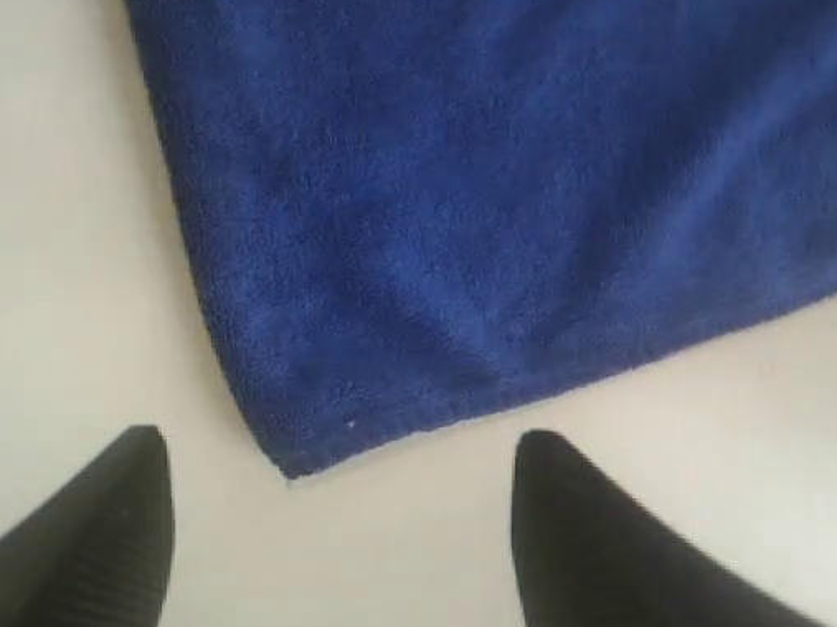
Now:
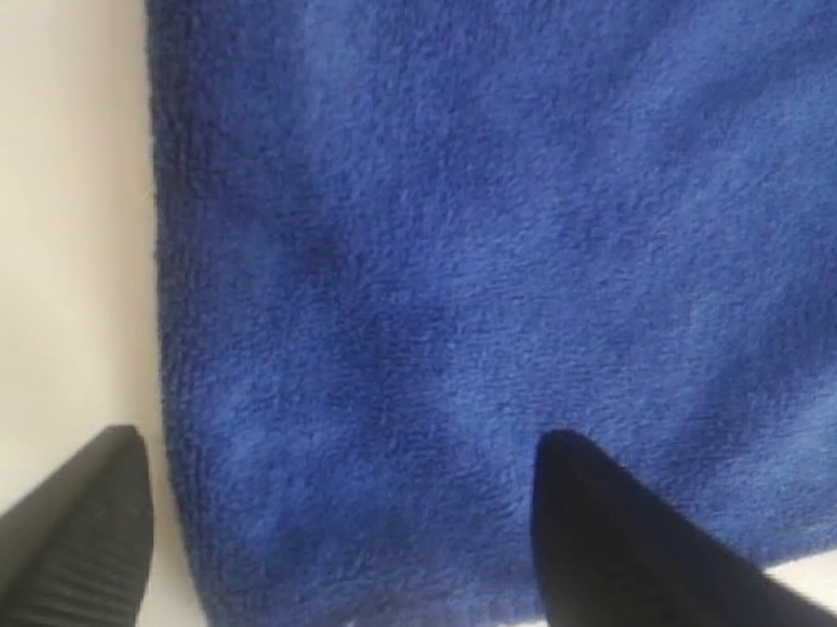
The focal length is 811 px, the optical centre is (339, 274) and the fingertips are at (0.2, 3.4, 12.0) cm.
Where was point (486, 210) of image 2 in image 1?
[388, 129]
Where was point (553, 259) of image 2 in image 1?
[445, 155]
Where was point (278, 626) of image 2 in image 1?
[302, 429]
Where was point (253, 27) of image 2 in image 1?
[203, 37]
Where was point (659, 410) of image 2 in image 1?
[548, 251]
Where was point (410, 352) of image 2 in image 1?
[357, 236]
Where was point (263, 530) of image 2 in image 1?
[281, 371]
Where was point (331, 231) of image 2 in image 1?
[284, 162]
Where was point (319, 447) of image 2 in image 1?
[310, 313]
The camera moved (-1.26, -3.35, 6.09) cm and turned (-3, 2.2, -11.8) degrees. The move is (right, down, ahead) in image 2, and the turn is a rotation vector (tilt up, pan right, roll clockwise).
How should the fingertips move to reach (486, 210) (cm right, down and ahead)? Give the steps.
Match in image 1: (388, 129)
Lens distortion: small
With the camera's turn undone = (388, 129) rotated by (3, -2.2, 11.8) degrees = (391, 95)
Disparity in y = 95 - 210 = -115 px
Pixels from centre = 95 - 274 = -179 px
Depth = (focal length · move down - pixels from centre · move ahead) / disparity = (811 · (-3.35) - (-179) · 6.09) / (-115) = (-2716.85 - (-1090.11)) / (-115) = -1626.74 / (-115) = 14.1 cm
Right of the camera = (x - centre x) · depth / focal length = (486 - 339) · 14.1 / 811 = 2.6 cm
Down from the camera = (y - centre y) · depth / focal length = (210 - 274) · 14.1 / 811 = -1.1 cm
Offset = (right, down, depth) - fingertips = (2.6, -1.1, 14.1) - (0.2, 3.4, 12.0) = (2.4, -4.5, 2.1) cm
Would closing now pinch that exact spot? no
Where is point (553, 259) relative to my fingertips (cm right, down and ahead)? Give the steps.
Match in image 1: (445, 155)
Lens distortion: small
With the camera's turn undone = (445, 155) rotated by (3, -2.2, 11.8) degrees = (441, 133)
Disparity in y = 133 - 259 = -126 px
Pixels from centre = 133 - 274 = -141 px
Depth = (focal length · move down - pixels from centre · move ahead) / disparity = (811 · (-3.35) - (-141) · 6.09) / (-126) = (-2716.85 - (-858.69)) / (-126) = -1858.16 / (-126) = 14.7 cm
Right of the camera = (x - centre x) · depth / focal length = (553 - 339) · 14.7 / 811 = 3.9 cm
Down from the camera = (y - centre y) · depth / focal length = (259 - 274) · 14.7 / 811 = -0.3 cm
Offset = (right, down, depth) - fingertips = (3.9, -0.3, 14.7) - (0.2, 3.4, 12.0) = (3.7, -3.7, 2.7) cm
Would closing now pinch that exact spot? no
